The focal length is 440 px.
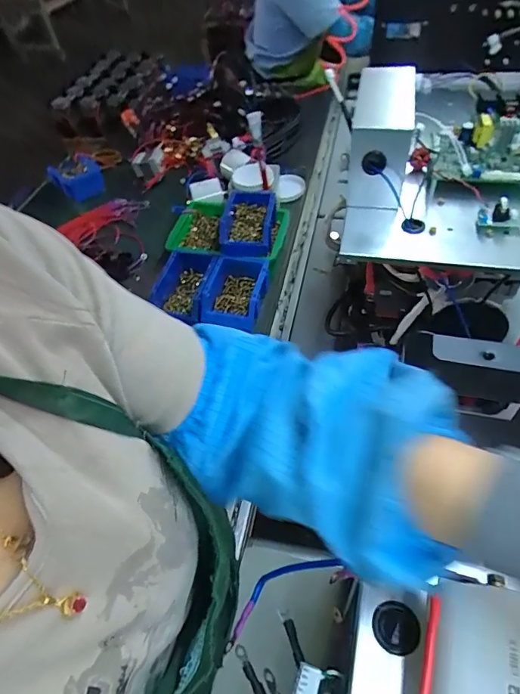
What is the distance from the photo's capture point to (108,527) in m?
0.210

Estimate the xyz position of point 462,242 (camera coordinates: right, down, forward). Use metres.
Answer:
(0.254, -0.131, 0.549)

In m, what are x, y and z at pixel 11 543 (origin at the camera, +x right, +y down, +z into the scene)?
(-0.105, 0.083, 0.185)

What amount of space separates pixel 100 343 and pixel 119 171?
115.3 cm

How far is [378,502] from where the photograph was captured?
20.7 cm

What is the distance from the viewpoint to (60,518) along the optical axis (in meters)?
0.190

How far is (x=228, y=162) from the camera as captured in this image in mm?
1166

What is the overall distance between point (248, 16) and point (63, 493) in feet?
8.490

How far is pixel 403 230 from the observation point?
0.567m

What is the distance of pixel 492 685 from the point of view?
21.1cm

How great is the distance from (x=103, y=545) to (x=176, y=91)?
170.1 cm

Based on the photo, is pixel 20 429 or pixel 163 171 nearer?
pixel 20 429

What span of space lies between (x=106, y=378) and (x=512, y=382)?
22.7 centimetres

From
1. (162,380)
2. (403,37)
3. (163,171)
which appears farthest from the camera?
(163,171)

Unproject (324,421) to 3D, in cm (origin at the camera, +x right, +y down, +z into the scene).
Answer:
(3.4, 3.9, 23.3)

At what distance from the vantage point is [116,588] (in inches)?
8.45

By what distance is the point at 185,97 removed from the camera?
151.9cm

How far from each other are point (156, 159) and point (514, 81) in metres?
0.856

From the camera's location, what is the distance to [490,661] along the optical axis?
0.710ft

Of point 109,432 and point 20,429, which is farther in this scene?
point 109,432

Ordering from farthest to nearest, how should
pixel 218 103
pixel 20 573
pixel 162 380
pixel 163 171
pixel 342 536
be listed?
pixel 218 103 > pixel 163 171 > pixel 162 380 > pixel 342 536 > pixel 20 573

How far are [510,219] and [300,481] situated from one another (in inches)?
18.95

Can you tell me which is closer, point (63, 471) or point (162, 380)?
point (63, 471)
